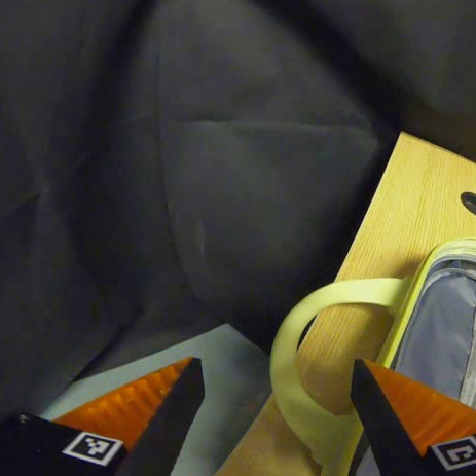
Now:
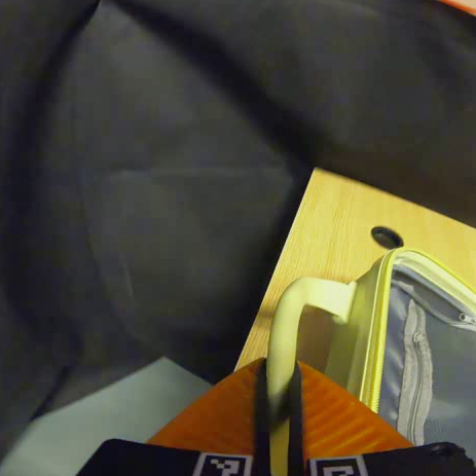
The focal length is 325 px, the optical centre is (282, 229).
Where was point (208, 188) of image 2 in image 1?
[292, 144]
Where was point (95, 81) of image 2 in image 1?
[180, 33]
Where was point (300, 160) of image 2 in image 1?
[386, 123]
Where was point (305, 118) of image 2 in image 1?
[395, 78]
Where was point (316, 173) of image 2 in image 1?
[402, 136]
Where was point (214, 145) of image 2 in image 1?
[301, 100]
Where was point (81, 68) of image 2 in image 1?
[166, 20]
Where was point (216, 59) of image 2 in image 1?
[303, 14]
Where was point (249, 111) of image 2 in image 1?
[337, 68]
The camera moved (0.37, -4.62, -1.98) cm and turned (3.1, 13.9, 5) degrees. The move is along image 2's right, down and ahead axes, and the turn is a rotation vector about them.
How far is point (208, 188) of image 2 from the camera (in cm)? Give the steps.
Same point in image 1: (292, 144)
Lens distortion: too large to triangulate
Depth by eye ≈ 51.3 cm
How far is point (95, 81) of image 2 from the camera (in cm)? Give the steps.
Same point in image 1: (180, 33)
Lens distortion: too large to triangulate
Depth by eye ≈ 35.6 cm
